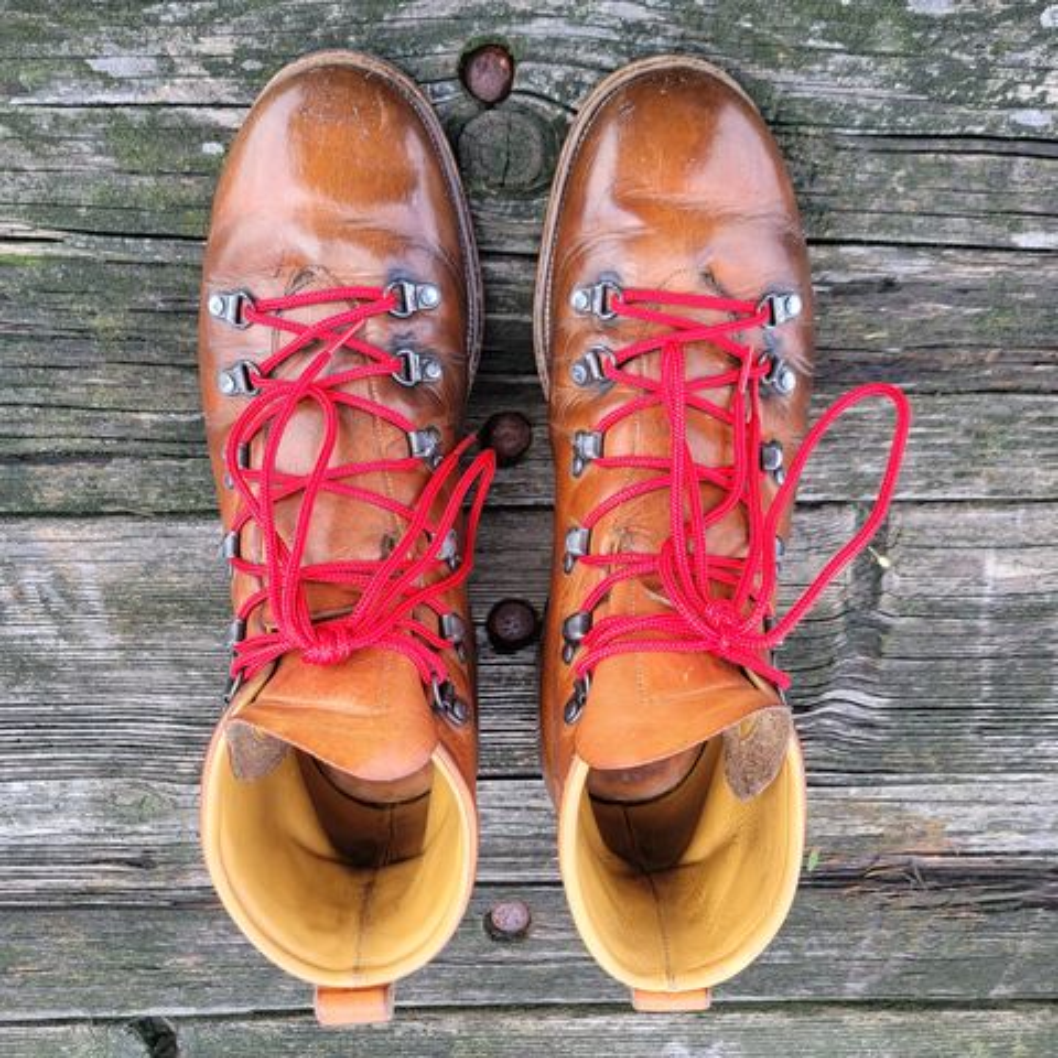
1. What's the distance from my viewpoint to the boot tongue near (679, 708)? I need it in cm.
50.5 cm.
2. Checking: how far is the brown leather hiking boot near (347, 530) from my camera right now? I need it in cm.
54.1 cm.
